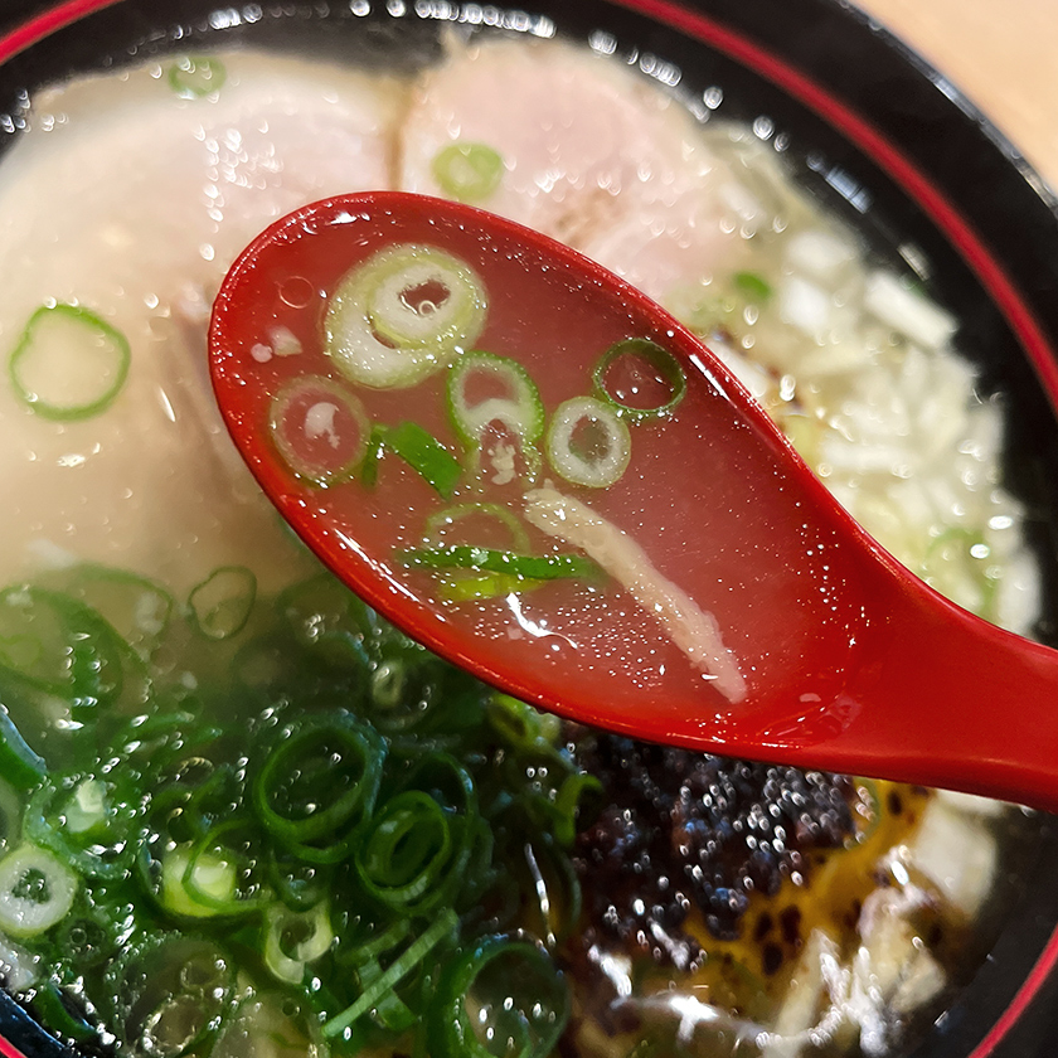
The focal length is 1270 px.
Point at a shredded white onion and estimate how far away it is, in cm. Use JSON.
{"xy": [640, 585], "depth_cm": 14.1}
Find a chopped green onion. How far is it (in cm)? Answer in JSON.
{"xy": [499, 562], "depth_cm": 13.8}
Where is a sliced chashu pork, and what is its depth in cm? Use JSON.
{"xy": [134, 266], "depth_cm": 17.7}
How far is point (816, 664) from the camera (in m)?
0.14
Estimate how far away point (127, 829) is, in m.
0.15
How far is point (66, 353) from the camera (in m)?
0.17
